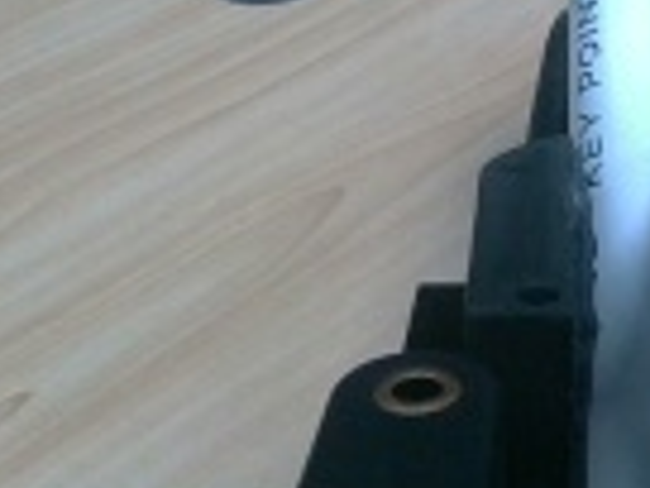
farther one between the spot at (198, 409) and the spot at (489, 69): the spot at (489, 69)
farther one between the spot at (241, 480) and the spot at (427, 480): the spot at (241, 480)
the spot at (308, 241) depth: 11.8 inches
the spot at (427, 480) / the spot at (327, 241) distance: 9.2 inches
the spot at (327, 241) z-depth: 11.8 inches
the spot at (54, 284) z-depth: 12.0 inches
